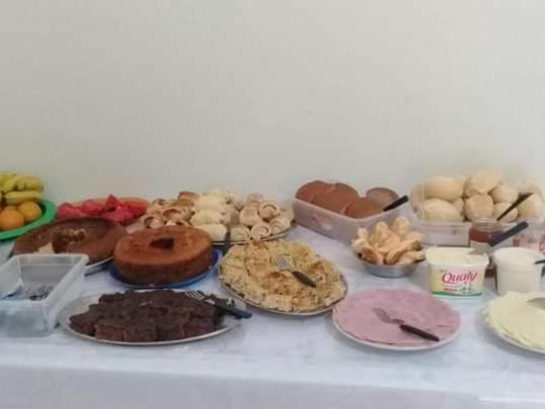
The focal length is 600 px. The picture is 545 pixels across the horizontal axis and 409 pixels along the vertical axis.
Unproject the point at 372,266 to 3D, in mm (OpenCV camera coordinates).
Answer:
(182, 111, 1102)

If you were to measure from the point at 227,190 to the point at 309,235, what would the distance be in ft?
0.70

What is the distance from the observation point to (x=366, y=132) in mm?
1390

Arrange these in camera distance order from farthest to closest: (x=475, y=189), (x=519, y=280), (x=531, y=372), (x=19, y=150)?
1. (x=19, y=150)
2. (x=475, y=189)
3. (x=519, y=280)
4. (x=531, y=372)

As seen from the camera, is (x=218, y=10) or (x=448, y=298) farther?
(x=218, y=10)

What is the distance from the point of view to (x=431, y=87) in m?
1.34

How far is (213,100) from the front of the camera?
1410 millimetres

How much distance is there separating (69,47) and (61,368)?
833 millimetres

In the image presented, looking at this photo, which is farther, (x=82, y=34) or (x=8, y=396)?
(x=82, y=34)

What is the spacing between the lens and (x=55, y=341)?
927 millimetres

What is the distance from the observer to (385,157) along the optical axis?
1.40 metres

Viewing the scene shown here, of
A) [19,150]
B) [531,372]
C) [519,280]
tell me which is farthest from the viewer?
[19,150]

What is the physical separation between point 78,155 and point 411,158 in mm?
805

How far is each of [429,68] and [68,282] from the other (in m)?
0.87

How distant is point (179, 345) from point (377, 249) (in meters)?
0.40

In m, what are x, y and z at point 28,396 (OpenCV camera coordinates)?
(-0.36, 0.29, 0.89)

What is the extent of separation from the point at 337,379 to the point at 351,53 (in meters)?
0.77

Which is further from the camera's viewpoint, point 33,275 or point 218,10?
point 218,10

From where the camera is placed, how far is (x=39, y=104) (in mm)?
1457

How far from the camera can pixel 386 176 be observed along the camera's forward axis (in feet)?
4.65

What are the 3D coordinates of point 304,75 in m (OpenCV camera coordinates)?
(0.07, -0.29, 1.37)

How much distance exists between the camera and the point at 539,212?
1169 mm

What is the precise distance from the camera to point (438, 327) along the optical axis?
91 cm
